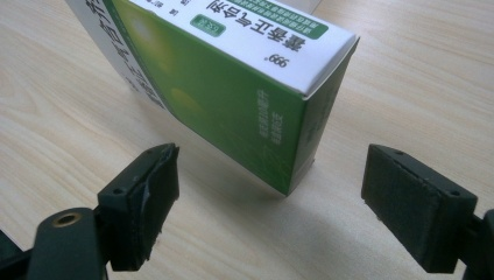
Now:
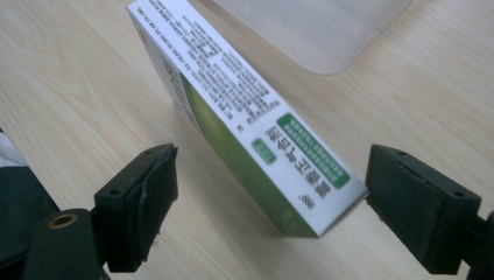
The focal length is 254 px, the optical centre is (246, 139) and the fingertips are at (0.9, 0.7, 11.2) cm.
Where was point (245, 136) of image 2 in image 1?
[182, 17]
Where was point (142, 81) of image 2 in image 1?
[93, 77]
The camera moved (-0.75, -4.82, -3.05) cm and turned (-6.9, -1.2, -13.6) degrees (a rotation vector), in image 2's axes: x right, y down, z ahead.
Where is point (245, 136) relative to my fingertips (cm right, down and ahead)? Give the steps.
In image 1: (182, 17)
Lens distortion: small
Without the rotation = (182, 17) rotated by (6.9, 1.2, 13.6) degrees = (219, -35)
Disparity in y = -35 - 136 = -171 px
Pixels from centre = -35 - 139 = -174 px
Depth = (focal length * move down - pixels from centre * move ahead) / disparity = (254 * (-4.82) - (-174) * (-3.05)) / (-171) = (-1224.28 - 530.7) / (-171) = -1754.98 / (-171) = 10.3 cm
Right of the camera = (x - centre x) * depth / focal length = (245 - 246) * 10.3 / 254 = 0.0 cm
Down from the camera = (y - centre y) * depth / focal length = (136 - 139) * 10.3 / 254 = -0.1 cm
Offset = (right, down, depth) - fingertips = (0.0, -0.1, 10.3) - (0.9, 0.7, 11.2) = (-0.9, -0.8, -0.9) cm
Would closing now pinch that exact spot? maybe
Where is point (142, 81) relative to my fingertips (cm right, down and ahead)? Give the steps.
In image 1: (93, 77)
Lens distortion: small
Without the rotation = (93, 77) rotated by (6.9, 1.2, 13.6) degrees = (116, 9)
Disparity in y = 9 - 81 = -72 px
Pixels from centre = 9 - 139 = -130 px
Depth = (focal length * move down - pixels from centre * move ahead) / disparity = (254 * (-4.82) - (-130) * (-3.05)) / (-72) = (-1224.28 - 396.5) / (-72) = -1620.78 / (-72) = 22.5 cm
Right of the camera = (x - centre x) * depth / focal length = (142 - 246) * 22.5 / 254 = -9.2 cm
Down from the camera = (y - centre y) * depth / focal length = (81 - 139) * 22.5 / 254 = -5.1 cm
Offset = (right, down, depth) - fingertips = (-9.2, -5.1, 22.5) - (0.9, 0.7, 11.2) = (-10.1, -5.8, 11.3) cm
Would closing now pinch that exact spot? no
